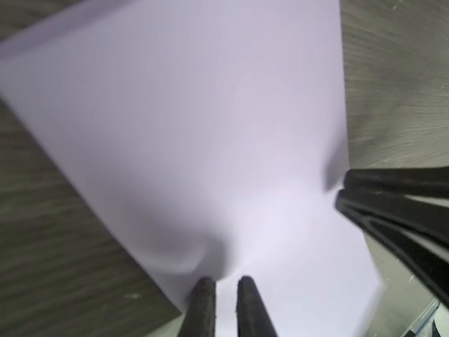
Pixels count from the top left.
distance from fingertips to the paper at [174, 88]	0.07 meters
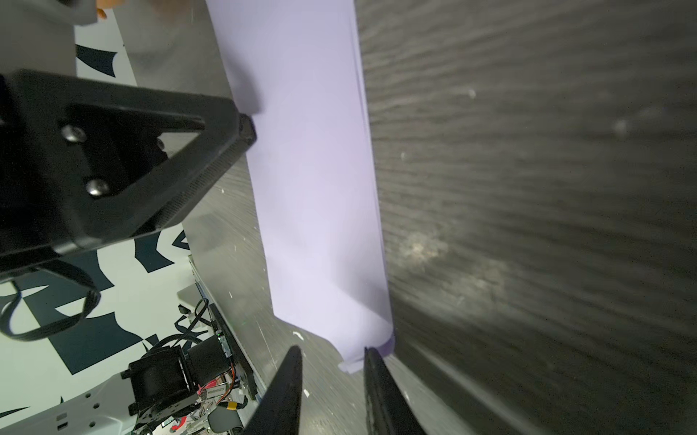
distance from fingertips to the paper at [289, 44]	0.11 meters
